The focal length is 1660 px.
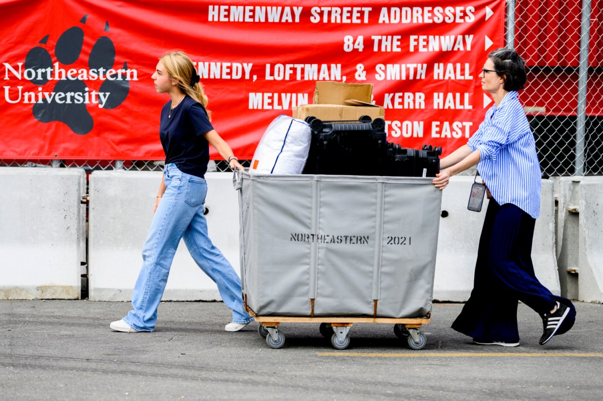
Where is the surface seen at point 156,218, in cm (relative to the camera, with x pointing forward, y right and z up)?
(1098, -96, -12)

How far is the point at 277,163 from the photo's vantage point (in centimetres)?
998

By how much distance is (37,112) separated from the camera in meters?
14.1

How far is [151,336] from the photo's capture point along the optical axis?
36.0ft

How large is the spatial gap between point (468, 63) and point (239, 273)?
274cm

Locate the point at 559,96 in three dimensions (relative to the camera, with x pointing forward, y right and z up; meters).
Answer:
(15.22, 2.36, 0.96)

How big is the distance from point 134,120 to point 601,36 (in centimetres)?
441

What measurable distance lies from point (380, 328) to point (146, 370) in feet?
10.1

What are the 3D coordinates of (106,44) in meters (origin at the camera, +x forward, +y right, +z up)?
(14.16, -1.66, 1.33)

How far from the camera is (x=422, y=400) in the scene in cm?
810

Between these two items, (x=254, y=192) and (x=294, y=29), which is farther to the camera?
(x=294, y=29)

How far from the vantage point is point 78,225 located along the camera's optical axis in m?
13.7

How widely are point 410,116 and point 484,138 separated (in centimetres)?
400

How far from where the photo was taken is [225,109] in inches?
566

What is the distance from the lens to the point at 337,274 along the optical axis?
10078mm

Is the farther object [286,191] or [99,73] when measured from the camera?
[99,73]

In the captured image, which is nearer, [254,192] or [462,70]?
[254,192]

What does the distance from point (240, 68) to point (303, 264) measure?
182 inches

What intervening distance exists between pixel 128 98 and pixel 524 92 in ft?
12.0

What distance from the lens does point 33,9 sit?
14.0 meters

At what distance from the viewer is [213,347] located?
1047 cm
